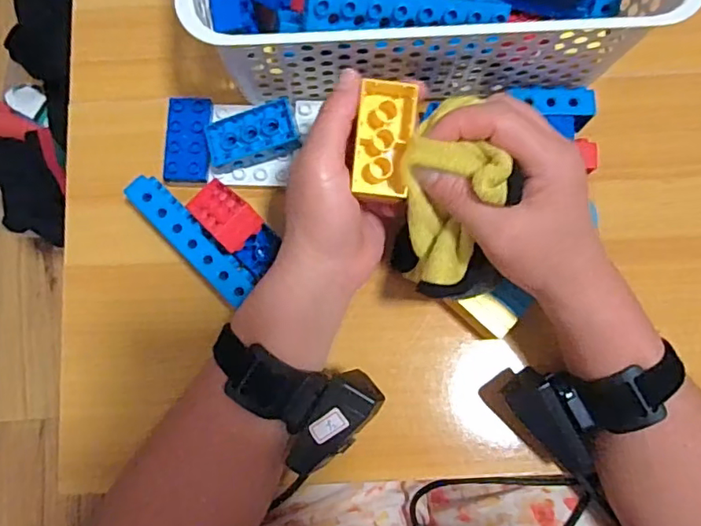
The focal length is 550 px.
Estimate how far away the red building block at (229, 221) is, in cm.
39.0
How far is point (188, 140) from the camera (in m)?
0.405
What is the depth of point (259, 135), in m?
0.387
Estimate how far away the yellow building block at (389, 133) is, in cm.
31.8
